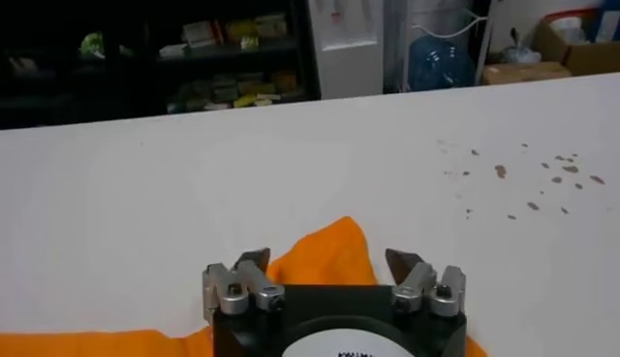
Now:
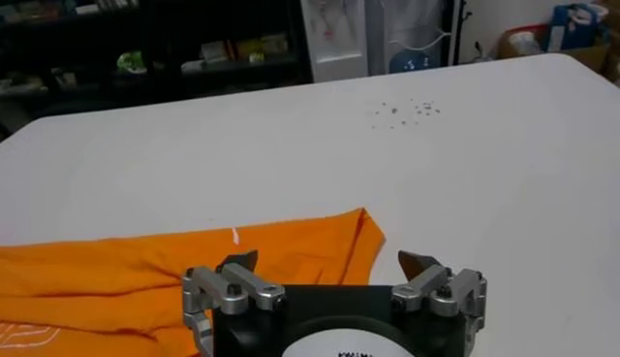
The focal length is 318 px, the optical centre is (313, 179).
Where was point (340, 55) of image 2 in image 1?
[351, 42]
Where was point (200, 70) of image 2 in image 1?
[182, 56]
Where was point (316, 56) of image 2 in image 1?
[321, 44]
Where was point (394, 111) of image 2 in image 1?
[503, 175]
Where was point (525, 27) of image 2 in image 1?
[571, 11]
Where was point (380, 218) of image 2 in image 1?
out of view
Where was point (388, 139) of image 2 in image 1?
[516, 257]
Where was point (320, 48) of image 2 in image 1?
[326, 34]
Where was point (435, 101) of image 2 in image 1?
[581, 156]
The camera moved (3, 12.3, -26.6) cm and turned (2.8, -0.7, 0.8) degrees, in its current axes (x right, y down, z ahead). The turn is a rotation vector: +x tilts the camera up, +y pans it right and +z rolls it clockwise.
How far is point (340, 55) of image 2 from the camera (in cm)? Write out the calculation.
Same point in image 1: (351, 42)
Lens distortion: small
Without the rotation = (351, 42) rotated by (-2.8, 0.7, -0.8) degrees = (352, 59)
Disparity in x = 352 - 340 = 12 px
Pixels from centre = 352 - 313 = 39 px
Depth = (focal length * move right - pixels from centre * move ahead) / disparity = (318 * 3 - 39 * (-26.6)) / 12 = (954 - (-1037.4)) / 12 = 1991.4 / 12 = 166.0 cm
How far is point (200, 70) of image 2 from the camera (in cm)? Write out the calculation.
Same point in image 1: (182, 56)
Lens distortion: small
Without the rotation = (182, 56) rotated by (-2.8, 0.7, -0.8) degrees = (187, 76)
Disparity in x = 187 - 200 = -13 px
Pixels from centre = 187 - 313 = -126 px
Depth = (focal length * move right - pixels from centre * move ahead) / disparity = (318 * 3 - (-126) * (-26.6)) / (-13) = (954 - 3351.6) / (-13) = -2397.6 / (-13) = 184.4 cm
